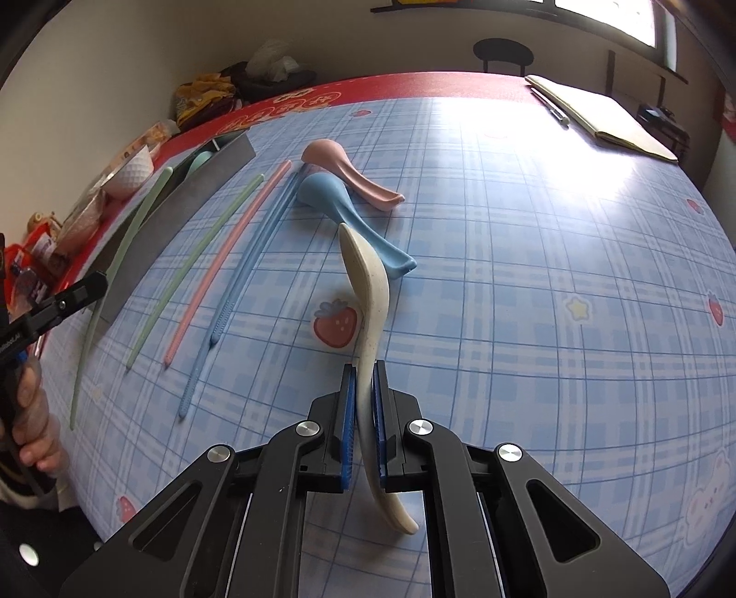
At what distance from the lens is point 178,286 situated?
0.20m

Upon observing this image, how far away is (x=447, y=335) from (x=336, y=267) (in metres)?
0.08

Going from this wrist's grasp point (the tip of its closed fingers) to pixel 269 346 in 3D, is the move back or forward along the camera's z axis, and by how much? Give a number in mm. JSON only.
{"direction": "forward", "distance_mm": 24}

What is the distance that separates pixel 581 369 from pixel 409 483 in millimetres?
103

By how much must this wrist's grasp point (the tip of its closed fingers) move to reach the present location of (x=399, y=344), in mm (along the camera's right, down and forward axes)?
(17, -18, 8)

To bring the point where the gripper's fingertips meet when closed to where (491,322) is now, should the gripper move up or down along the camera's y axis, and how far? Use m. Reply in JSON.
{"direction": "up", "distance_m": 0.028}

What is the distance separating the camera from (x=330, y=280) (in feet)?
0.55

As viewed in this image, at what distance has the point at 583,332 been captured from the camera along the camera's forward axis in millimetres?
115

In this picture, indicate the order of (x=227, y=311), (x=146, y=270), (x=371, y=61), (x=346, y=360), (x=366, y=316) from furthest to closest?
(x=371, y=61) > (x=146, y=270) > (x=227, y=311) > (x=346, y=360) > (x=366, y=316)

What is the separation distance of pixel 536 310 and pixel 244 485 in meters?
0.15

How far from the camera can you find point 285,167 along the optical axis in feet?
0.85

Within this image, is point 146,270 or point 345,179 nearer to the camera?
point 345,179

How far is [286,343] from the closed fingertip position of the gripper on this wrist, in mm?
51

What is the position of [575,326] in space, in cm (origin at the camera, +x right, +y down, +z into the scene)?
(11.1, 1.0, 11.8)

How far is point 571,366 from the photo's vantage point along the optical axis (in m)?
0.11

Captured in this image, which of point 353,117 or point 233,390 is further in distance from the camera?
point 353,117

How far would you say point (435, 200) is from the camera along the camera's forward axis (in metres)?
0.19

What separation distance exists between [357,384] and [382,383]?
0.035ft

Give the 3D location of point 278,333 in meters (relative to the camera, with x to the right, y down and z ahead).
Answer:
(-0.048, 0.015, 0.156)

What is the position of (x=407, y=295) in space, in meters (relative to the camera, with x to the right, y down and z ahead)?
(0.024, -0.006, 0.151)

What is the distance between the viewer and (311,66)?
94.7 cm

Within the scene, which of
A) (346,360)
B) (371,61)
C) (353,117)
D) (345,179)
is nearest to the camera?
(346,360)

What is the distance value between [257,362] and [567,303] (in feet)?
0.57

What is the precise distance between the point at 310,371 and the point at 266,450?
71 millimetres

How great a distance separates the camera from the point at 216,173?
27.1 centimetres

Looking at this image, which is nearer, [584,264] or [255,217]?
[584,264]

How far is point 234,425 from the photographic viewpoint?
0.13 m
